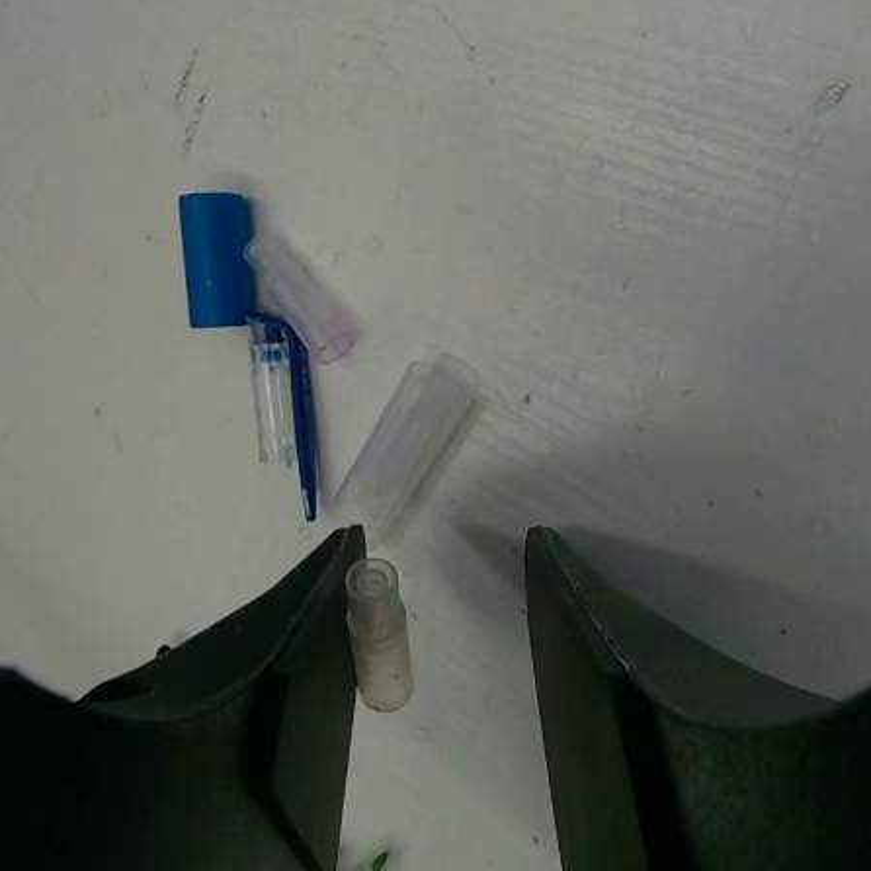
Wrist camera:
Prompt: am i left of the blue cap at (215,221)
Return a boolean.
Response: False

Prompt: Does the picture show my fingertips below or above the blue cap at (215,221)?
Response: Below

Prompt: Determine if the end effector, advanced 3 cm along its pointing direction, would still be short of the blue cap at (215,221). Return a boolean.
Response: True

